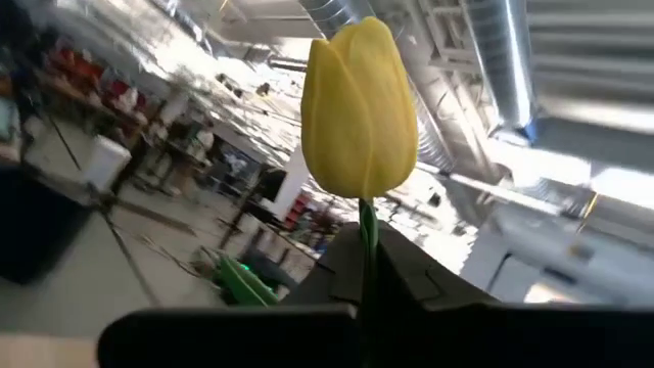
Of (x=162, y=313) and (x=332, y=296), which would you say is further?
(x=332, y=296)

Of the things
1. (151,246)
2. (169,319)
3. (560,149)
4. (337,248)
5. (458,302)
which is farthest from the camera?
(151,246)

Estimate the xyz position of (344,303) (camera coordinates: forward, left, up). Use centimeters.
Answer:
(5.8, -0.3, -2.1)

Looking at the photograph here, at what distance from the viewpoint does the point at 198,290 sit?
3.31 meters

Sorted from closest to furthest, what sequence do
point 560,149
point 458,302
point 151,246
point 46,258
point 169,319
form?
1. point 169,319
2. point 458,302
3. point 46,258
4. point 560,149
5. point 151,246

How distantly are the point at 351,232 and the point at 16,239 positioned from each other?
2.78 m

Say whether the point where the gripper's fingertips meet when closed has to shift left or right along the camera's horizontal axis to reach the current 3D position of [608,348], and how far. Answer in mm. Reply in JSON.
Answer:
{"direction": "right", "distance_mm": 19}

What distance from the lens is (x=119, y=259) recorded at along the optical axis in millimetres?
3002

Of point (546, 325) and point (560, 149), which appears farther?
point (560, 149)

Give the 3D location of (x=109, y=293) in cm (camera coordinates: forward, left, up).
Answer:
(244.6, 161.0, -83.5)

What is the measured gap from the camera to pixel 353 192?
9.0 cm

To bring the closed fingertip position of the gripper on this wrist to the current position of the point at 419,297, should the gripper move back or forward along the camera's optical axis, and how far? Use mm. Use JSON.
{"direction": "back", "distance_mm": 49}

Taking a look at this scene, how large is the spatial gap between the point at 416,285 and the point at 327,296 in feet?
0.06

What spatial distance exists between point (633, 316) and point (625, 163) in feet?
10.24

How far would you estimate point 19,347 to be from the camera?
19.25 inches

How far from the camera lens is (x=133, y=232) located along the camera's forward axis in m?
3.70

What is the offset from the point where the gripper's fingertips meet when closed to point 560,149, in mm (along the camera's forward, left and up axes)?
(2534, -1878, 277)

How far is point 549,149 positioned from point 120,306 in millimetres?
3526

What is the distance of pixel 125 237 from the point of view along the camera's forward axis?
3497 millimetres

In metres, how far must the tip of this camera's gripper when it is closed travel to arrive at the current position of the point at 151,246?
4.11

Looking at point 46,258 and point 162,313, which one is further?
point 46,258

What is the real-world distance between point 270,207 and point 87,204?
6.112 feet

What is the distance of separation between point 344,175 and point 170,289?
3380 millimetres

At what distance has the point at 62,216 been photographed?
7.163 feet

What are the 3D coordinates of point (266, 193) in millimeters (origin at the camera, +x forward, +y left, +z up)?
(3865, 696, -138)

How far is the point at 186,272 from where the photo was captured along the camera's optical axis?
354.4 cm

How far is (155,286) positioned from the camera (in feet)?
9.52
